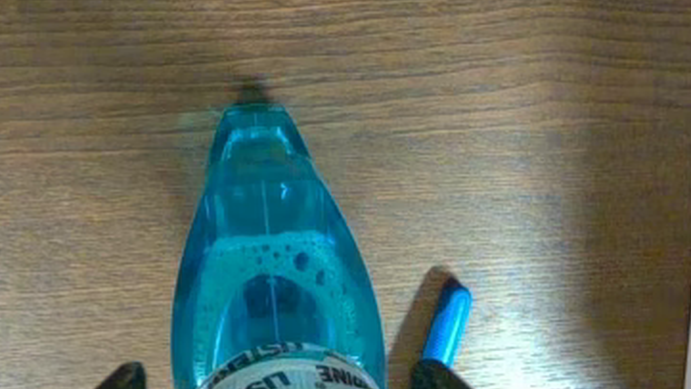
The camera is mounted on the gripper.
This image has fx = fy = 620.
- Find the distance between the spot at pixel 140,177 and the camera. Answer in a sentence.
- Along the camera's viewing axis, the spot at pixel 140,177 is 22.9cm out.
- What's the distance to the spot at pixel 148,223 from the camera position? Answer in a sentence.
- The distance from the camera to the spot at pixel 148,223 is 23.3cm.
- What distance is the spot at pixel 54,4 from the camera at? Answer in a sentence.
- The spot at pixel 54,4 lies at roughly 21.0cm from the camera.
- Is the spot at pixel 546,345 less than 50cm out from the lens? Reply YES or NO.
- YES.
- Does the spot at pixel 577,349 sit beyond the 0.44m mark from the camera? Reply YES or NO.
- NO.
